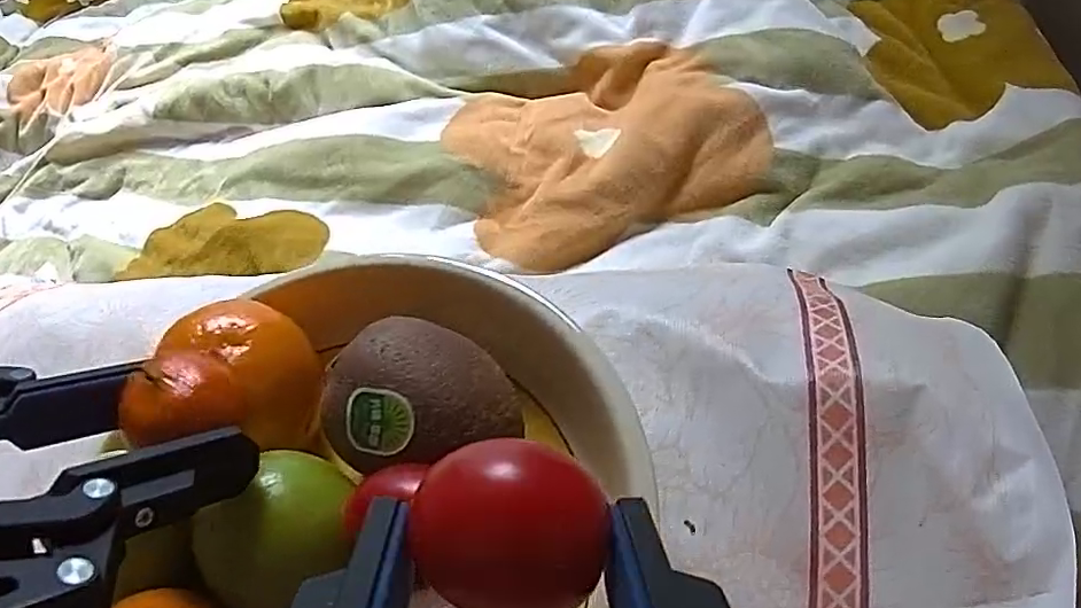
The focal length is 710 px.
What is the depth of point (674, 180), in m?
0.514
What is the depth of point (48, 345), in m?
0.323
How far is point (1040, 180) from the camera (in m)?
0.375
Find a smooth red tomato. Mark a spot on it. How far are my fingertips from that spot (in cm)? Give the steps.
Where the fingertips would meet: at (510, 536), depth ≈ 12.9 cm
Smooth red tomato: at (510, 531), depth ≈ 10.3 cm
Forward = object depth - fingertip depth = 10.3 - 12.9 = -2.6 cm
Right of the fingertips ≈ 0.0 cm
Down from the fingertips ≈ -0.8 cm
Straight-line distance = sqrt(forward^2 + right^2 + down^2) = sqrt((-2.6)^2 + 0.0^2 + (-0.8)^2) = 2.7 cm
